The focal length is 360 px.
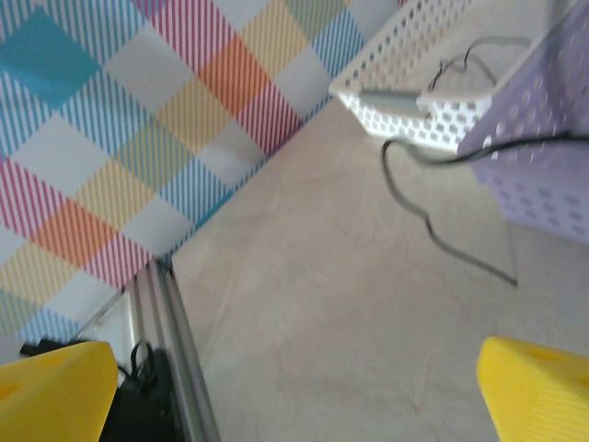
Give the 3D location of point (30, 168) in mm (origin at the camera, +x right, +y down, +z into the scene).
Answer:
(-359, -74, 495)

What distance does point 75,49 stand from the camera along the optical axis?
463mm

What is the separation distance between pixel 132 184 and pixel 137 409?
343mm

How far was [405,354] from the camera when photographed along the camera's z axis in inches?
10.44

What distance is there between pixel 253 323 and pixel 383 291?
0.478 feet

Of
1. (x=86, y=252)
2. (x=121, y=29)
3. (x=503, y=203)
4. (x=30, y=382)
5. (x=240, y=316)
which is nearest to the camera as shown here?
(x=30, y=382)

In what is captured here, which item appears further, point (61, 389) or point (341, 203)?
point (341, 203)

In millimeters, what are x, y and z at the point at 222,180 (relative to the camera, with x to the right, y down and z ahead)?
(-116, -72, 619)

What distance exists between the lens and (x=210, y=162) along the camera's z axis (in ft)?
1.964

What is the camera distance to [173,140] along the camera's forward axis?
560 mm

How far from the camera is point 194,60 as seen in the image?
1.728 ft

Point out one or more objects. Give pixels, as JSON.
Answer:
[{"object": "loose black cable", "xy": [445, 245]}]

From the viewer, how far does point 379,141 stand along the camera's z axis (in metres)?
0.439

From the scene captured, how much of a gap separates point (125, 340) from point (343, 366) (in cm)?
35.6

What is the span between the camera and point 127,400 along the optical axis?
32.8 cm

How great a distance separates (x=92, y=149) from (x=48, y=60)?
4.76 inches

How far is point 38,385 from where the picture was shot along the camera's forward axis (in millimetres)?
69

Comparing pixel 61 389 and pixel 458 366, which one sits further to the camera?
pixel 458 366
